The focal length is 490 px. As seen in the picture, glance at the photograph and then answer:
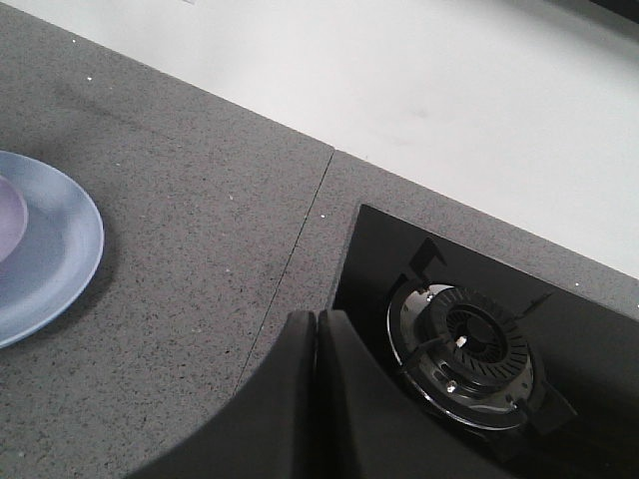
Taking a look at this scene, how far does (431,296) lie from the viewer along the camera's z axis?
0.55 metres

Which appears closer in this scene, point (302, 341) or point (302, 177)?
point (302, 341)

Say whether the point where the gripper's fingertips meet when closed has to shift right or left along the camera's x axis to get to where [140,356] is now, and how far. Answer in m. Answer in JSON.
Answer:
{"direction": "left", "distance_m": 0.149}

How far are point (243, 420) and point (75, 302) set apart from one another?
0.41m

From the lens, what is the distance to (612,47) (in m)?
0.56

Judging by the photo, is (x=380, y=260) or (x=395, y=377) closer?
(x=395, y=377)

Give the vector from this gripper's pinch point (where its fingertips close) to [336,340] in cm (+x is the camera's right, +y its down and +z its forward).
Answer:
(0.4, -0.7, -2.2)

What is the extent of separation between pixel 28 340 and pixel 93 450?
105 millimetres

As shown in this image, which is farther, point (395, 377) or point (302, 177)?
point (302, 177)

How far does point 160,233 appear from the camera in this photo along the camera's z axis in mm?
513

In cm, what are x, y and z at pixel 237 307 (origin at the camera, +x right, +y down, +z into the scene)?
(-7.9, 8.2, 48.0)

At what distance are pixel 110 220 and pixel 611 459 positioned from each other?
0.55 metres

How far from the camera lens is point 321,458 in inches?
3.82

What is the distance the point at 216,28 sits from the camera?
2.158ft

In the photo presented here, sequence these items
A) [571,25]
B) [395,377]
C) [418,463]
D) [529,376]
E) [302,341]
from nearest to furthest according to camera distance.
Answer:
[418,463], [302,341], [395,377], [529,376], [571,25]

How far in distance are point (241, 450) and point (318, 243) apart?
51.7 centimetres

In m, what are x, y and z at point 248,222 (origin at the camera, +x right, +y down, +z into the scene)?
(-0.081, -0.002, 0.567)

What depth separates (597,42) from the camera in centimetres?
56.1

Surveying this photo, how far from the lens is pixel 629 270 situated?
2.442 feet

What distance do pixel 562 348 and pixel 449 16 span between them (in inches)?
16.12

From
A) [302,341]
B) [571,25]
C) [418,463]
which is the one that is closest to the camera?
[418,463]

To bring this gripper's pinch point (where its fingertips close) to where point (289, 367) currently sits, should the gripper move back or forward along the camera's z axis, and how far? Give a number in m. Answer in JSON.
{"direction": "back", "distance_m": 0.033}

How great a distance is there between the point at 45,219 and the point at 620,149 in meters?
0.67

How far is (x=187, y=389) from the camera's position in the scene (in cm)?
40.8

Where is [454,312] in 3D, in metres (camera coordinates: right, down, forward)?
(0.145, 0.095, 0.525)

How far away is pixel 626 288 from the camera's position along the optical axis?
28.24 inches

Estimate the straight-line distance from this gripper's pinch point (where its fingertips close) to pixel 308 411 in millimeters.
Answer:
40
